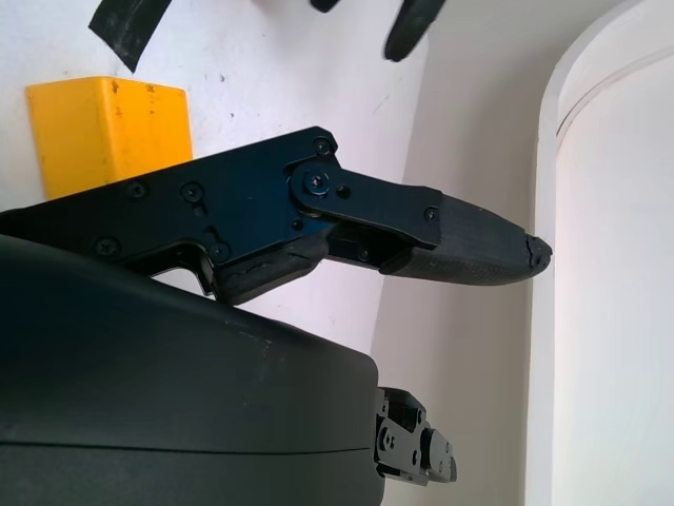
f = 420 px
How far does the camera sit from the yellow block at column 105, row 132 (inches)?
approximately 6.4 in
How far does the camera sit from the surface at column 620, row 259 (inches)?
approximately 34.4 in
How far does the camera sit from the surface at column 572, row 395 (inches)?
approximately 32.1 in
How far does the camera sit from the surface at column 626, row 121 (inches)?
approximately 38.5 in
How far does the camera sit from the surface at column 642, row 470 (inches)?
approximately 29.0 in
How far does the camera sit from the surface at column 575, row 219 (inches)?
approximately 37.0 in
